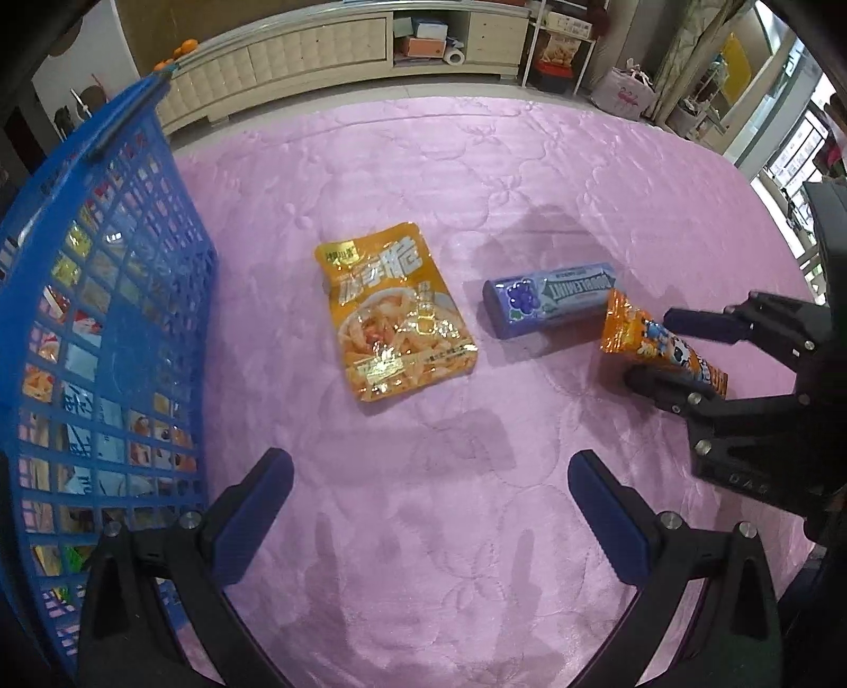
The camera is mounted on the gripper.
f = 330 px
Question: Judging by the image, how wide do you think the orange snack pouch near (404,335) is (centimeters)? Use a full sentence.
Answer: The true width of the orange snack pouch near (404,335) is 5.6 centimeters.

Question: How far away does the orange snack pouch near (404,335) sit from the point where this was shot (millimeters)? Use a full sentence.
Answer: The camera sees the orange snack pouch near (404,335) at a depth of 145 millimeters.

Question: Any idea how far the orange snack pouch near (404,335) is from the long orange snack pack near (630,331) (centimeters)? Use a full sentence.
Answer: A straight line from the orange snack pouch near (404,335) to the long orange snack pack near (630,331) would be 10.6 centimeters long.

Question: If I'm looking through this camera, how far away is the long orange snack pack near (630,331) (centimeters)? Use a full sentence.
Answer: From the viewpoint of this photo, the long orange snack pack near (630,331) is 13.0 centimeters away.

